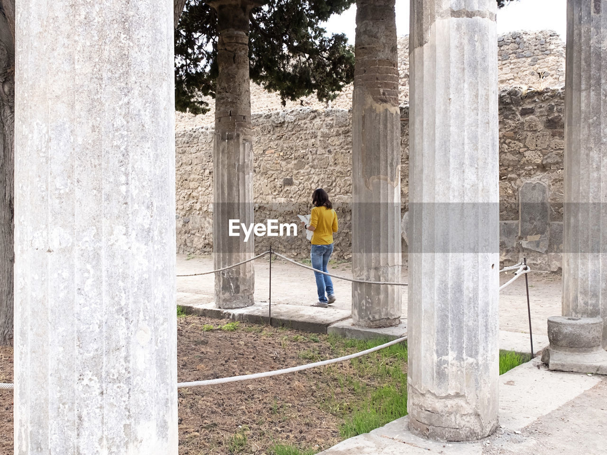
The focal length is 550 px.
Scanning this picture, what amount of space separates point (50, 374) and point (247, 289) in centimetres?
620

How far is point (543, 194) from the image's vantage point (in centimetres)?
976

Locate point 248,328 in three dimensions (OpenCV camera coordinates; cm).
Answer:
(-67, 123, 670)

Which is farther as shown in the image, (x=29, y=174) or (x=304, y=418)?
(x=304, y=418)

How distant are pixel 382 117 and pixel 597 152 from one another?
2.19 metres

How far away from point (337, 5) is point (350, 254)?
19.1 feet

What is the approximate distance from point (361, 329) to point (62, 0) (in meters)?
5.06

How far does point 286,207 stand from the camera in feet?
43.9

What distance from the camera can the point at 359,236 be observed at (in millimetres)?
6113

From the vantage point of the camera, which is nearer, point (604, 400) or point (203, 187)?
point (604, 400)

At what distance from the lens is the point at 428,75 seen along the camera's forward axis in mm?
3084

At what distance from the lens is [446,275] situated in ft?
9.99

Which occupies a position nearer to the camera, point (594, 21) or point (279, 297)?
point (594, 21)

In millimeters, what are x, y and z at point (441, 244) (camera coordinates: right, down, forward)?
(765, 94, 3062)

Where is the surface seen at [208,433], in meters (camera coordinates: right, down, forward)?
(-0.60, 1.30, 3.48)

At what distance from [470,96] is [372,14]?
337 cm

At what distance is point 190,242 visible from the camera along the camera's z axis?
1486 cm

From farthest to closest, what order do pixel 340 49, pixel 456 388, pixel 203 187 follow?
1. pixel 203 187
2. pixel 340 49
3. pixel 456 388

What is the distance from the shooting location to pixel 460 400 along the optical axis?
10.1ft

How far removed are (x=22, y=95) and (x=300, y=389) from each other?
11.1ft

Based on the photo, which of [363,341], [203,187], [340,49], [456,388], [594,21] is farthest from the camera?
[203,187]

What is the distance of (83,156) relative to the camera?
139 centimetres

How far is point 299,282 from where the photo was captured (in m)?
10.3
